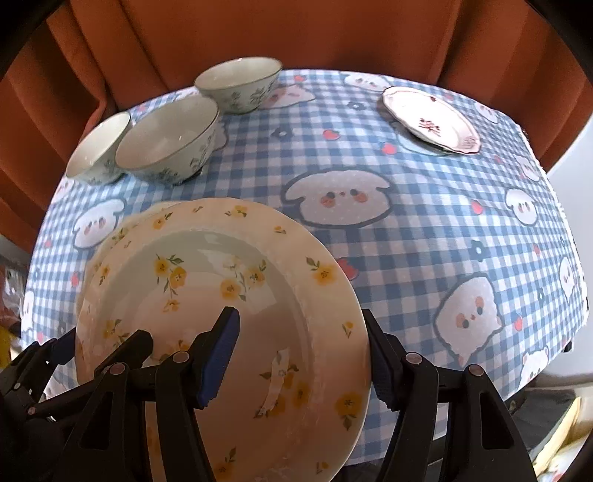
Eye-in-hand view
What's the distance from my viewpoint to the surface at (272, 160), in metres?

The distance between the lens and the surface at (272, 160) is 0.247 metres.

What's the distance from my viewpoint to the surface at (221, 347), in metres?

The distance between the lens and the surface at (221, 347) is 0.082 metres.

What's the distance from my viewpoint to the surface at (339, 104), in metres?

The distance between the lens and the surface at (339, 104) is 0.298 metres.

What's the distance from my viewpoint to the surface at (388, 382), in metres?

The distance between the lens and the surface at (388, 382) is 0.066 metres.

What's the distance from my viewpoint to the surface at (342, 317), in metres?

The distance between the lens and the surface at (342, 317) is 0.096 metres.

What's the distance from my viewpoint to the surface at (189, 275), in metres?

The distance between the lens and the surface at (189, 275) is 0.135 metres.

